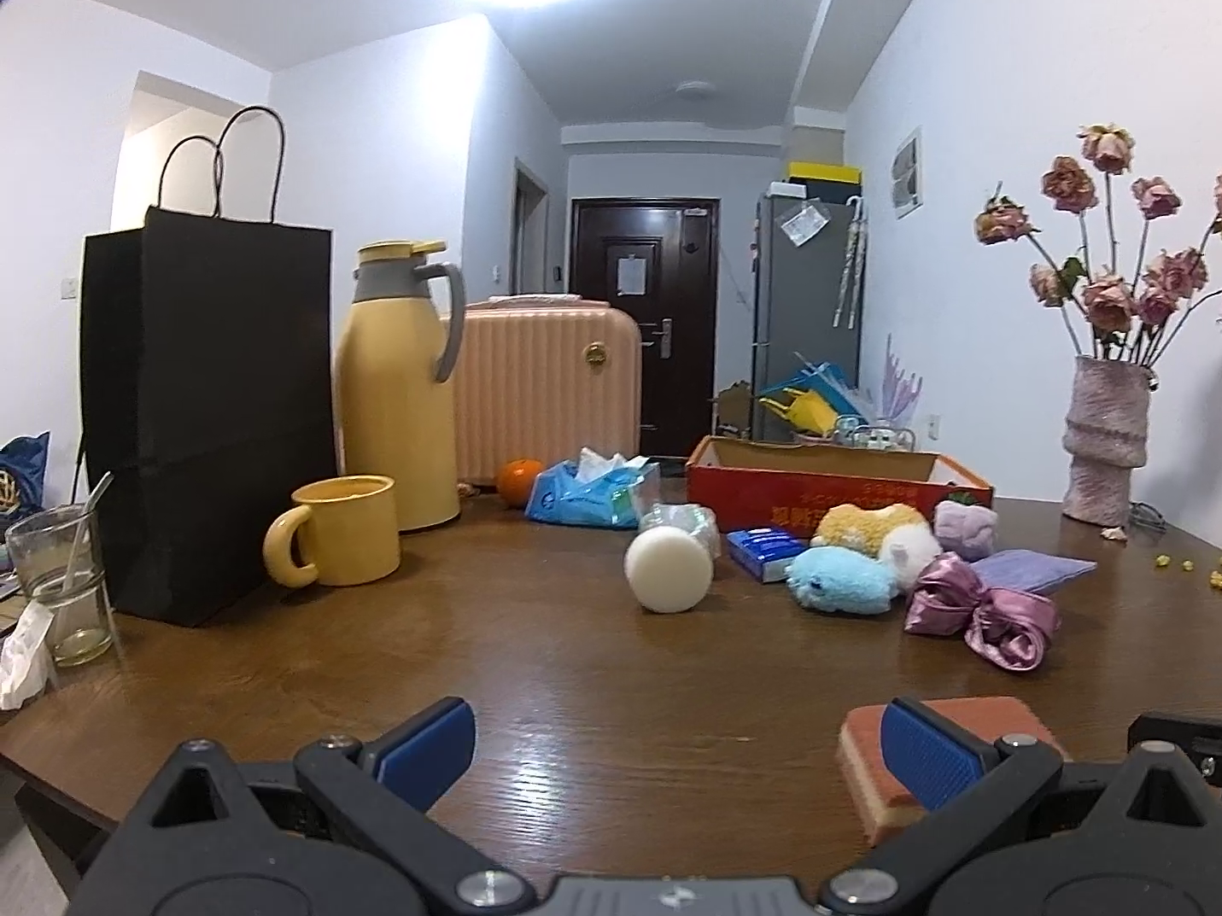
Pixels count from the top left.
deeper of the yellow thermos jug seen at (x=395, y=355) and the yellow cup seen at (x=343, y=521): the yellow thermos jug
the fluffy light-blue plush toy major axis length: 85 millimetres
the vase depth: 736 millimetres
